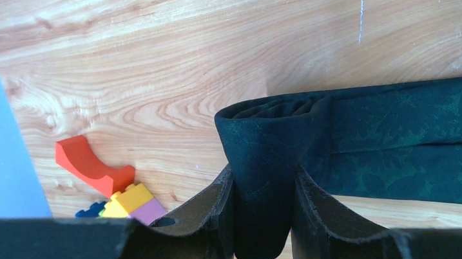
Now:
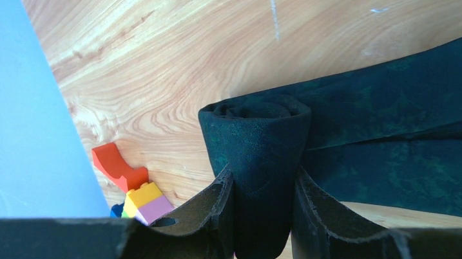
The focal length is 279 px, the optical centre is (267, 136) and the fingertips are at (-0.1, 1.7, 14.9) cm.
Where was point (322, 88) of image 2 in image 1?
[406, 91]
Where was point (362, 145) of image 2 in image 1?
[437, 146]
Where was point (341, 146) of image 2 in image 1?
[413, 146]
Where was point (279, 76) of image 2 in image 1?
[353, 77]
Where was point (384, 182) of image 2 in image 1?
[451, 181]
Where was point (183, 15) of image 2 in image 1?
[238, 0]
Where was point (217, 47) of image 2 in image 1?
[279, 40]
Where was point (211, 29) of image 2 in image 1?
[276, 21]
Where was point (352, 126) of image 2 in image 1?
[433, 127]
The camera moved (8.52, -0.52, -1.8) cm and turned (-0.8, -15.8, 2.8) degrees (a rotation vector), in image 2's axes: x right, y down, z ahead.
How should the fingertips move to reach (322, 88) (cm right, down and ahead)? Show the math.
Match in image 1: (406, 91)
Lens distortion: small
Corrected for the turn = (406, 91) rotated by (0.8, 15.8, -2.8) degrees = (518, 67)
Shift in x = 518 - 322 = 196 px
Pixels from centre = 518 - 267 = 251 px
Depth = (focal length * move right - pixels from centre * move ahead) / shift = (279 * 8.52 - 251 * (-1.8)) / 196 = (2377.08 - (-451.8)) / 196 = 2828.88 / 196 = 14.4 cm
Right of the camera = (x - centre x) * depth / focal length = (322 - 267) * 14.4 / 279 = 2.8 cm
Down from the camera = (y - centre y) * depth / focal length = (88 - 136) * 14.4 / 279 = -2.5 cm
Offset = (right, down, depth) - fingertips = (2.8, -2.5, 14.4) - (-0.1, 1.7, 14.9) = (2.9, -4.2, -0.5) cm
Between the fingers? no
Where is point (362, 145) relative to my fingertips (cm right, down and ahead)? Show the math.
Match in image 1: (437, 146)
Lens distortion: small
Corrected for the turn = (437, 146) rotated by (0.8, 15.8, -2.8) degrees = (568, 131)
Shift in x = 568 - 362 = 206 px
Pixels from centre = 568 - 267 = 301 px
Depth = (focal length * move right - pixels from centre * move ahead) / shift = (279 * 8.52 - 301 * (-1.8)) / 206 = (2377.08 - (-541.8)) / 206 = 2918.88 / 206 = 14.2 cm
Right of the camera = (x - centre x) * depth / focal length = (362 - 267) * 14.2 / 279 = 4.8 cm
Down from the camera = (y - centre y) * depth / focal length = (145 - 136) * 14.2 / 279 = 0.5 cm
Offset = (right, down, depth) - fingertips = (4.8, 0.5, 14.2) - (-0.1, 1.7, 14.9) = (4.9, -1.2, -0.7) cm
Between the fingers? maybe
